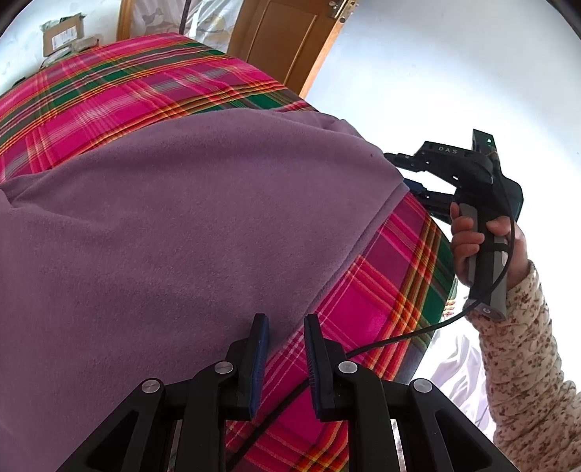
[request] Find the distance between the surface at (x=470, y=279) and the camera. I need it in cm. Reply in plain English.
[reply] The surface at (x=470, y=279) is at a depth of 17.9 cm.
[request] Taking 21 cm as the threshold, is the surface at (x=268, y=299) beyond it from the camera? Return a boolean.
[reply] false
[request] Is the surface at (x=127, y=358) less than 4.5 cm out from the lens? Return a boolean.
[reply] false
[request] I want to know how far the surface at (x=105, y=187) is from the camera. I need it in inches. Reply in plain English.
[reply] The surface at (x=105, y=187) has a depth from the camera of 4.7 in.
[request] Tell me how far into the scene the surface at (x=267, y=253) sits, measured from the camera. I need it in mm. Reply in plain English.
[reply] The surface at (x=267, y=253) appears at a camera distance of 148 mm.
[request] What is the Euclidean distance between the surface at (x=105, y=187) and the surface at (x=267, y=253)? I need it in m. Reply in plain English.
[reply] The surface at (x=267, y=253) lies at a distance from the surface at (x=105, y=187) of about 0.116 m.
